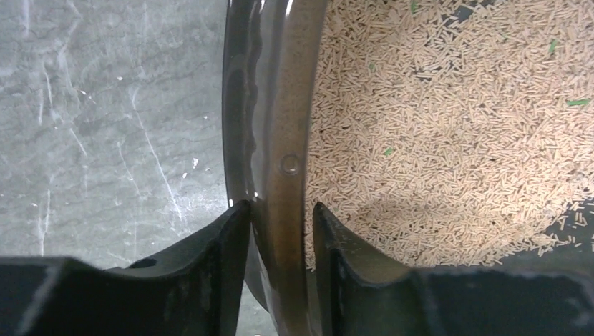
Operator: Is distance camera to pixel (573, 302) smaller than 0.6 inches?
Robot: no
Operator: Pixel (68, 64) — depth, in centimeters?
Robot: 19 centimeters from the camera.
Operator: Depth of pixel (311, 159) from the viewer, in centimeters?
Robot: About 21 centimeters.
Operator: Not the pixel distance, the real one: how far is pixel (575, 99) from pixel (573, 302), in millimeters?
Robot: Roughly 241 millimeters.
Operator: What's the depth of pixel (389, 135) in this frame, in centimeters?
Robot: Pixel (389, 135) sits about 21 centimeters away.
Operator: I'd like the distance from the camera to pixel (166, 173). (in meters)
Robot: 0.22 meters or so.
